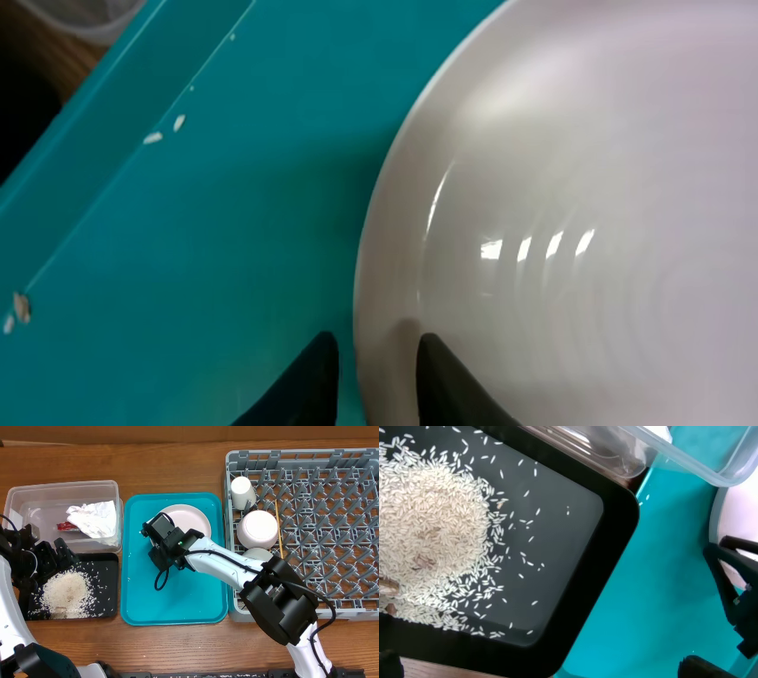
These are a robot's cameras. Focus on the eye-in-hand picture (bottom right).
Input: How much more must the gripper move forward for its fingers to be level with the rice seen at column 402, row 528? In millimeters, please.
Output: 140 mm
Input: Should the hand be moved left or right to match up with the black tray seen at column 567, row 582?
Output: right
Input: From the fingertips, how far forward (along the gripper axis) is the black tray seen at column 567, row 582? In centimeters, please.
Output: 17.6 cm
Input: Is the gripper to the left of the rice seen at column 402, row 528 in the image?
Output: no
